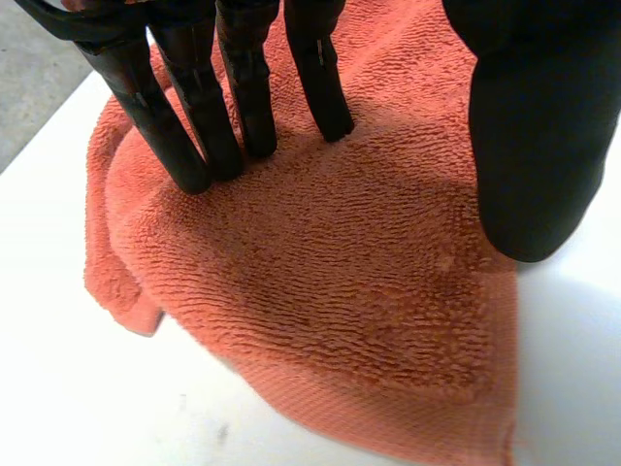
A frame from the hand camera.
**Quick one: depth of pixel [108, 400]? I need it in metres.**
0.156m

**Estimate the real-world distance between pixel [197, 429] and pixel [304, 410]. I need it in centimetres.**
4.2cm

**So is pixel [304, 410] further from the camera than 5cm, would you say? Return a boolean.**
true

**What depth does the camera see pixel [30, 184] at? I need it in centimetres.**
40.7cm

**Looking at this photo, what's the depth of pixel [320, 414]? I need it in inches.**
4.3in

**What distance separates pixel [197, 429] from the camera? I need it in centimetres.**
12.7cm

